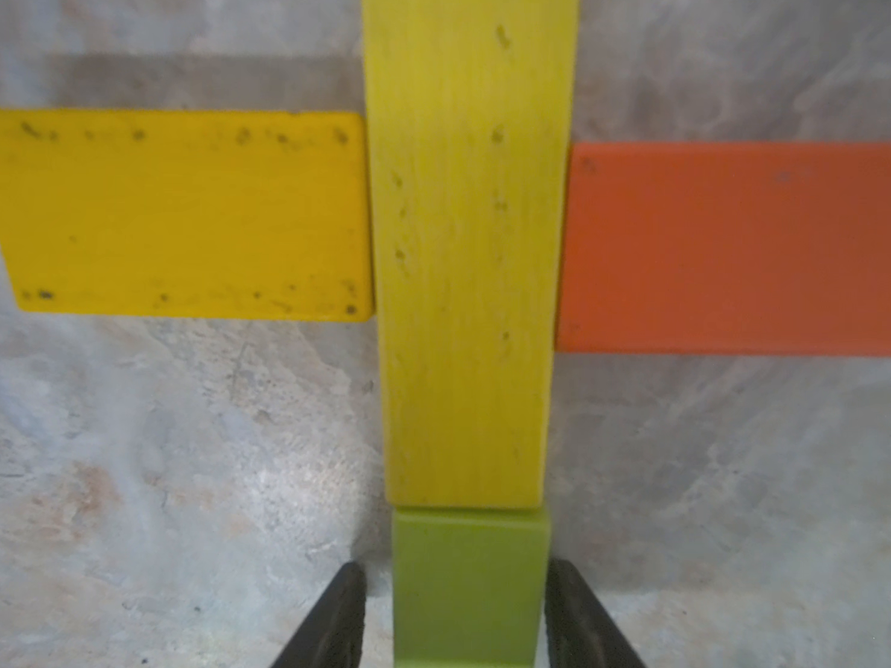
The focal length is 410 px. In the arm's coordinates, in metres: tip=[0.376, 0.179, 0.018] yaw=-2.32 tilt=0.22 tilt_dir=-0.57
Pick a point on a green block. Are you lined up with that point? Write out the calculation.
Green block: pixel (469, 558)
Going straight down, the gripper lands at: (457, 579)
Error right in the image ≈ 0.003 m
Error up in the image ≈ 0.018 m
Image right, in the arm's axes = (cos(yaw), sin(yaw)) = (cos(-2.32), sin(-2.32)) = (-0.681, -0.732)
Image up, in the arm's axes = (-sin(yaw), cos(yaw)) = (0.732, -0.681)
Move = error right · image right + error up · image up = 0.003 · (-0.681, -0.732) + 0.018 · (0.732, -0.681) = (0.011, -0.014) m
New position = tip + move = (0.376, 0.179) + (0.011, -0.014) = (0.387, 0.165) m
Distance to move = √(0.011² + (-0.014)²) = 0.018 m
Lined up (within 0.02 m)? 0.018 < 0.02, so yes
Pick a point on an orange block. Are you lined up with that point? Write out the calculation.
Orange block: pixel (735, 246)
Going straight down, the gripper lands at: (457, 579)
Error right in the image ≈ 0.042 m
Error up in the image ≈ 0.071 m
Image right, in the arm's axes = (cos(yaw), sin(yaw)) = (cos(-2.32), sin(-2.32)) = (-0.681, -0.732)
Image up, in the arm's axes = (-sin(yaw), cos(yaw)) = (0.732, -0.681)
Move = error right · image right + error up · image up = 0.042 · (-0.681, -0.732) + 0.071 · (0.732, -0.681) = (0.023, -0.079) m
New position = tip + move = (0.376, 0.179) + (0.023, -0.079) = (0.399, 0.100) m
Distance to move = √(0.023² + (-0.079)²) = 0.082 m
Lined up (within 0.02 m)? 0.082 ≥ 0.02, so no
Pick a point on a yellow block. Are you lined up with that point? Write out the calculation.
Yellow block: pixel (156, 214)
Going straight down, the gripper lands at: (457, 579)
Error right in the image ≈ -0.048 m
Error up in the image ≈ 0.075 m
Image right, in the arm's axes = (cos(yaw), sin(yaw)) = (cos(-2.32), sin(-2.32)) = (-0.681, -0.732)
Image up, in the arm's axes = (-sin(yaw), cos(yaw)) = (0.732, -0.681)
Move = error right · image right + error up · image up = -0.048 · (-0.681, -0.732) + 0.075 · (0.732, -0.681) = (0.088, -0.016) m
New position = tip + move = (0.376, 0.179) + (0.088, -0.016) = (0.464, 0.163) m
Distance to move = √(0.088² + (-0.016)²) = 0.089 m
Lined up (within 0.02 m)? 0.089 ≥ 0.02, so no
